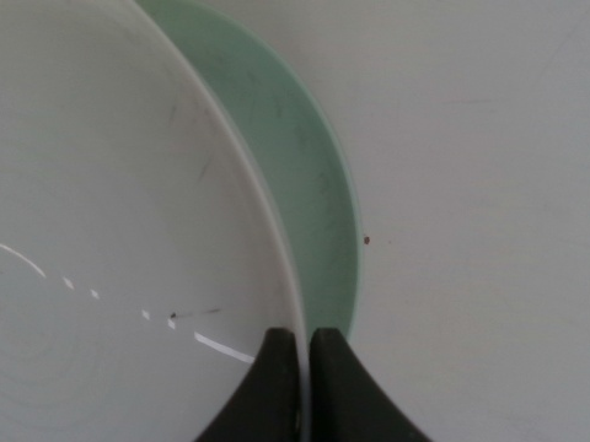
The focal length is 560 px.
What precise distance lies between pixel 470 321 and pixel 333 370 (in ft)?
0.346

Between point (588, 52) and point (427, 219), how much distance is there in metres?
0.070

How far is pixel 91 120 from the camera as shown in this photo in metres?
0.130

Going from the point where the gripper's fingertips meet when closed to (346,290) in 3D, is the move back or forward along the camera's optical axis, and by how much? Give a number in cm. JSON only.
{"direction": "forward", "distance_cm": 7.7}

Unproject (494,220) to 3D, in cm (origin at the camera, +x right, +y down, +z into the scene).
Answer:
(6.5, 0.0, 18.4)

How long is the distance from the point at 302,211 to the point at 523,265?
7.4 centimetres

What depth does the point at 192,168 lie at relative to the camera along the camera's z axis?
128 millimetres

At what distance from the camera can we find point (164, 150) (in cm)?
12.9

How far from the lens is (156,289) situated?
13.3cm

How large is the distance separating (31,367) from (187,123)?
3.04 inches

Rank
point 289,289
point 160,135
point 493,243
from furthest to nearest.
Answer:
point 493,243
point 289,289
point 160,135

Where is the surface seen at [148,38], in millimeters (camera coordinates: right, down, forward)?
(-52, -65, 195)

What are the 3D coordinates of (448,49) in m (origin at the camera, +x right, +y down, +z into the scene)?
(0.050, -0.056, 0.186)

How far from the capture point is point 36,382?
0.144 m

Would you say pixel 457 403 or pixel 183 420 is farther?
pixel 457 403

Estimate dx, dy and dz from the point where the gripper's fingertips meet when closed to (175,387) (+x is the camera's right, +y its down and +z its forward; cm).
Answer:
(-3.1, 1.0, 1.7)

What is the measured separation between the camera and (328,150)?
0.194 m

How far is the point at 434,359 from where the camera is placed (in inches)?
7.50

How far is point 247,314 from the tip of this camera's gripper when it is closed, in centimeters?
2.0

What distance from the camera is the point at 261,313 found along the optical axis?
5.14 inches

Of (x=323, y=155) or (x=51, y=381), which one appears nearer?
(x=51, y=381)

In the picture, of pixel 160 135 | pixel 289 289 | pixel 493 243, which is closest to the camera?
pixel 160 135

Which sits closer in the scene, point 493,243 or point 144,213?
point 144,213

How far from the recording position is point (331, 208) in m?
0.195

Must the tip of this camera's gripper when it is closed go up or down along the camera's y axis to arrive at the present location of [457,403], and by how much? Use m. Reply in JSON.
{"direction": "down", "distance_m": 0.030}

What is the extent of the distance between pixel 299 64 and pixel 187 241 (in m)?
0.094

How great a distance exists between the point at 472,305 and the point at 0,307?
0.142m
